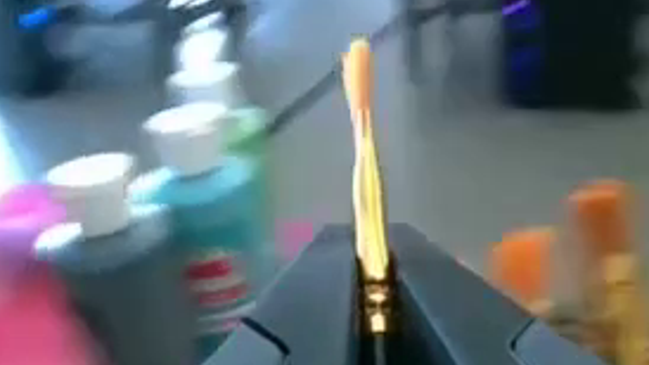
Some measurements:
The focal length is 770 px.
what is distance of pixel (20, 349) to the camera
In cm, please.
I'd say 46.7 cm.
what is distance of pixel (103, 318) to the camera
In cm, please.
I'd say 29.0 cm.
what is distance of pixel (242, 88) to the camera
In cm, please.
I'd say 336.4 cm.
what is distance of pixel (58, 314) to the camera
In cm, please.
I'd say 49.8 cm.
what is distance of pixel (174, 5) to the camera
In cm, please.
I'd say 375.5 cm.
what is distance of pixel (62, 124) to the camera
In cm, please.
I'd say 326.5 cm.
